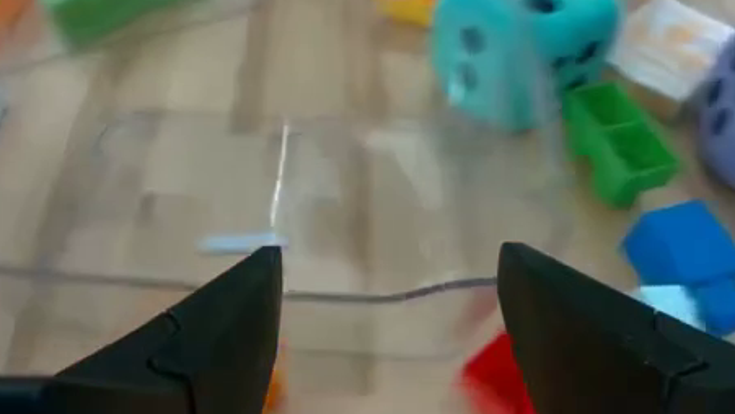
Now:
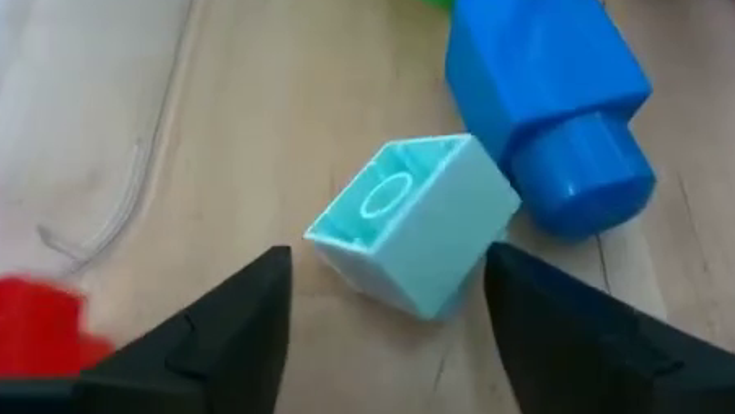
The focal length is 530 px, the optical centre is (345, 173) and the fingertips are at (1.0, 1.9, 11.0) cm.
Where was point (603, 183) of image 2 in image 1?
[732, 312]
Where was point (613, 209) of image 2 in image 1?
out of view
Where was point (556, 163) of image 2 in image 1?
[709, 301]
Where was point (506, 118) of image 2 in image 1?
[682, 279]
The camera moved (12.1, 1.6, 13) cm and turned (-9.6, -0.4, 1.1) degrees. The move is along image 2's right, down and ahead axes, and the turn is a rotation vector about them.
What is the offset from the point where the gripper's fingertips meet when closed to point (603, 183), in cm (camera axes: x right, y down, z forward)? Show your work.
Same point in image 1: (732, 312)
Lens distortion: small
With the camera's turn undone = (732, 312) rotated by (9.6, 0.4, -1.1) degrees = (728, 213)
Disparity in x = 728 - 603 = 125 px
Pixels from centre = 728 - 345 = 383 px
Depth = (focal length * move right - pixels from centre * move ahead) / disparity = (530 * 12.1 - 383 * 13) / 125 = (6413 - 4979) / 125 = 1434 / 125 = 11.5 cm
Right of the camera = (x - centre x) * depth / focal length = (603 - 345) * 11.5 / 530 = 5.6 cm
Down from the camera = (y - centre y) * depth / focal length = (183 - 173) * 11.5 / 530 = 0.2 cm
From the fingertips = (right, down, depth) - fingertips = (5.6, 0.2, 11.5) - (1.0, 1.9, 11.0) = (4.6, -1.7, 0.5) cm
Between the fingers? maybe
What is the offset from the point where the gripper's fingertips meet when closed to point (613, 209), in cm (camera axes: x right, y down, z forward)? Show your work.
Same point in image 1: out of view, so can't triangulate
Depth by eye ~ 10.9 cm
Right of the camera = (x - centre x) * depth / focal length = (613 - 345) * 10.9 / 530 = 5.5 cm
Down from the camera = (y - centre y) * depth / focal length = (209 - 173) * 10.9 / 530 = 0.7 cm
From the fingertips = (right, down, depth) - fingertips = (5.5, 0.7, 10.9) - (1.0, 1.9, 11.0) = (4.5, -1.2, -0.1) cm
Between the fingers? maybe
